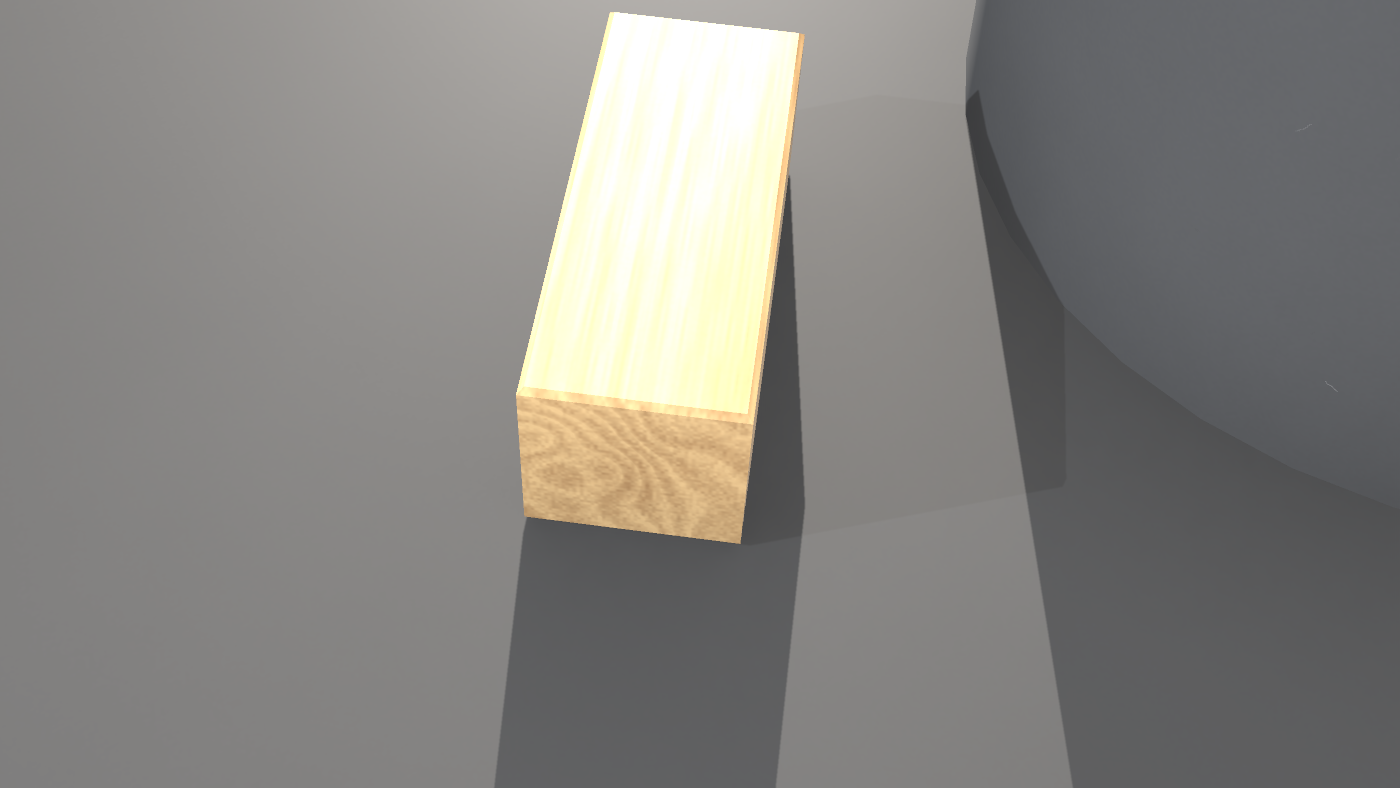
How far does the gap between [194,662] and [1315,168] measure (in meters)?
0.15

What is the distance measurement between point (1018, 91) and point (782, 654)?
0.306ft

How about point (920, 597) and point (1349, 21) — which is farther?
point (920, 597)

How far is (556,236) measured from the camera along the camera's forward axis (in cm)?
22.7

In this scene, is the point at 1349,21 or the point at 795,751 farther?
the point at 795,751

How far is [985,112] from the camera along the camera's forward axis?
27.1 cm

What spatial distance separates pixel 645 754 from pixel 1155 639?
0.07m

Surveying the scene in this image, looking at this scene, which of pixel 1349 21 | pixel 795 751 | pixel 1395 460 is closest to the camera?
pixel 1349 21

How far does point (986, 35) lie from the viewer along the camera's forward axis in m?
0.27

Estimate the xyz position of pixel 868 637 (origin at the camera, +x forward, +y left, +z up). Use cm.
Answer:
(22.3, -2.2, -3.2)

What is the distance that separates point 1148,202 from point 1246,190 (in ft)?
0.06

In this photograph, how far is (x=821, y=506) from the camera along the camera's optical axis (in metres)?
0.23

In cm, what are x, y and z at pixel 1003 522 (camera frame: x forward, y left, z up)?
(23.5, -4.2, -1.8)

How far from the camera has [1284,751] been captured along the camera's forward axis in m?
0.21

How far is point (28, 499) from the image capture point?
0.756 ft

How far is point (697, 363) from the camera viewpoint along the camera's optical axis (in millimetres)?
214

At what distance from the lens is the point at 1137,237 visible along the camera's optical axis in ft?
0.78

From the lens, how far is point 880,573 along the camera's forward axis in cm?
22.9

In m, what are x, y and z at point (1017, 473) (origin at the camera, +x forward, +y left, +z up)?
(0.240, -0.045, -0.011)

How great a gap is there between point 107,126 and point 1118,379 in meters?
0.16

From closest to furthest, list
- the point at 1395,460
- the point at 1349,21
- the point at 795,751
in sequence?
the point at 1349,21, the point at 795,751, the point at 1395,460

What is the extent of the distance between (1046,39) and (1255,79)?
41 mm
